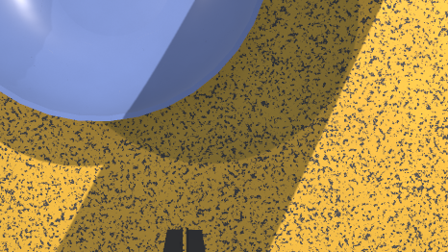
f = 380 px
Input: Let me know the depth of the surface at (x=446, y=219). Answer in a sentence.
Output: The surface at (x=446, y=219) lies at roughly 274 mm from the camera.
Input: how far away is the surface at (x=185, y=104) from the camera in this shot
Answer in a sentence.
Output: The camera is separated from the surface at (x=185, y=104) by 260 mm.
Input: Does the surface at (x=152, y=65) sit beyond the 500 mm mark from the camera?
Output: no
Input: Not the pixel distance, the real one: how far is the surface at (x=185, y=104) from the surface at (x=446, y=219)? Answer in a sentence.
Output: Measured point to point, the surface at (x=185, y=104) and the surface at (x=446, y=219) are 195 mm apart.
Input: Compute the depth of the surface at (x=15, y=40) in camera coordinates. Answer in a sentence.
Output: The surface at (x=15, y=40) sits 234 mm from the camera.
